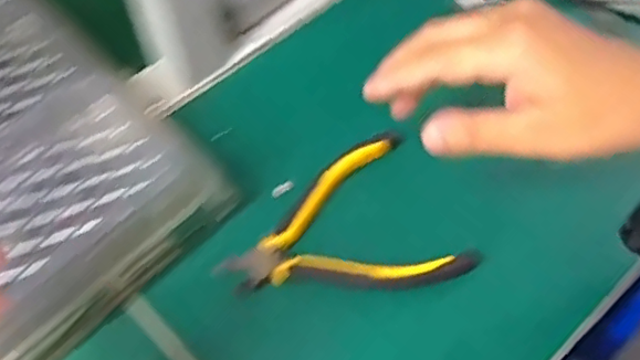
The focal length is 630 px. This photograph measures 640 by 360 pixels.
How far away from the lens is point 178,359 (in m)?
0.362

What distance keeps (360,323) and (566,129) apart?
176 millimetres

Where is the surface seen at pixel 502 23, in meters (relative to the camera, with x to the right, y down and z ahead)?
(0.078, -0.066, 0.274)

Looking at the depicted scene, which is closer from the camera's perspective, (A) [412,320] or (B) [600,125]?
(B) [600,125]

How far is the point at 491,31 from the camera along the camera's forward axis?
10.85 inches

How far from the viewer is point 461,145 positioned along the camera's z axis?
286 millimetres

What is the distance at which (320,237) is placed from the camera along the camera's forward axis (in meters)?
0.391

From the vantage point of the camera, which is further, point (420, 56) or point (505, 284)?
point (505, 284)

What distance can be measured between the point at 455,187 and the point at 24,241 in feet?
0.813

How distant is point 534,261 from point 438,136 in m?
0.133

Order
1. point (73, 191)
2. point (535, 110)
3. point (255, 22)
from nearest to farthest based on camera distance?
point (535, 110) < point (73, 191) < point (255, 22)

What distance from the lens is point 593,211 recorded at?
35.9cm

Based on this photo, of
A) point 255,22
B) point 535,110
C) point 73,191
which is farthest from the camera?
point 255,22

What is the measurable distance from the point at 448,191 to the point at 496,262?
52mm

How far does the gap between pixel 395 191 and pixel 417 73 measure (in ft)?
0.359

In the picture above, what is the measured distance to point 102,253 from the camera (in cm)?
35.8

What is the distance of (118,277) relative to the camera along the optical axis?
1.199 feet

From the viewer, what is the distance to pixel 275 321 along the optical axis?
1.255ft

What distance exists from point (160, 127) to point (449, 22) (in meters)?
0.197

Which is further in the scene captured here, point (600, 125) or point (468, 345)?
point (468, 345)

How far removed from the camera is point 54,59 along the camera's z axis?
0.418m

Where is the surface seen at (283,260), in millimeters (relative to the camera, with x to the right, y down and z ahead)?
(-22, 49, 382)

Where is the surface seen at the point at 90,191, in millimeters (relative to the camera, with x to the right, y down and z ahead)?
(-132, 7, 369)
